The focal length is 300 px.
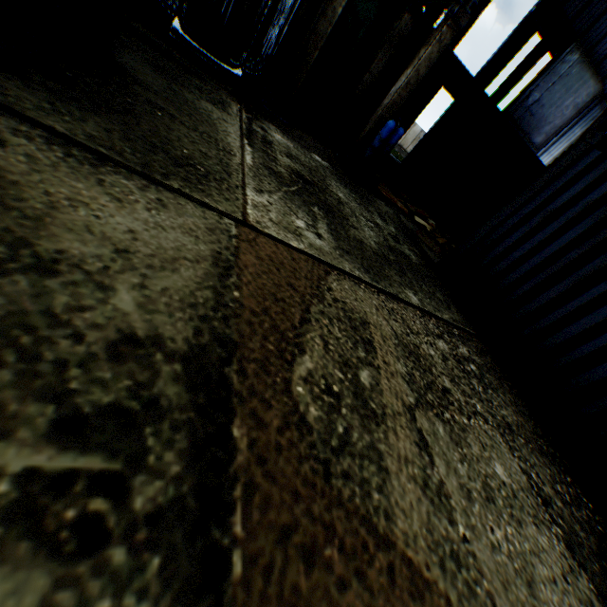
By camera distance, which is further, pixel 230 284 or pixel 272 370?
pixel 230 284

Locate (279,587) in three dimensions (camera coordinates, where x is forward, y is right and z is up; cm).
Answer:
(112, -9, -105)

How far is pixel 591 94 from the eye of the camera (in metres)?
19.7

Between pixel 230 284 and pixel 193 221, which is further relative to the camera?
pixel 193 221

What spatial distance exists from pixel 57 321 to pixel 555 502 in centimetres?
402

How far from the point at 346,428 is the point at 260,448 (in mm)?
622

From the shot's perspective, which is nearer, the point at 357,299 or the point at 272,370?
the point at 272,370

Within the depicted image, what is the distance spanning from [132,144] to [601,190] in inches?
234

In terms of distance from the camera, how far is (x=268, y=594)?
1.09 meters

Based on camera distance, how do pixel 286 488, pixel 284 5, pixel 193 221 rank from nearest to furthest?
pixel 286 488
pixel 193 221
pixel 284 5

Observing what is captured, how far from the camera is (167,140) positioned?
9.46ft

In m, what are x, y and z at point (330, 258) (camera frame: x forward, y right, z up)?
(3.34, 0.30, 0.50)

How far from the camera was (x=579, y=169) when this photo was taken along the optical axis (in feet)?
15.3

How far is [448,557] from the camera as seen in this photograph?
1.66m

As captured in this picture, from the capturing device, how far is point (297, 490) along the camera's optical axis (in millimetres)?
1399

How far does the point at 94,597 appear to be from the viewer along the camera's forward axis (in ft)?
2.79

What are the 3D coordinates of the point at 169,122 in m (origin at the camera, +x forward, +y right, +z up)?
(3.17, -1.40, 1.89)

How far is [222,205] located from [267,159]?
6.51ft

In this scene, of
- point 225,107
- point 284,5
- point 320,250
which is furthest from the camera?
point 284,5

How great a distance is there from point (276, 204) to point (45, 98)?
2.02 metres

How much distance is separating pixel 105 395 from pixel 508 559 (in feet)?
8.33

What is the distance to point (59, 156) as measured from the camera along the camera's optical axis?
1.90 meters

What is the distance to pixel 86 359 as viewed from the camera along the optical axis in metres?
1.24
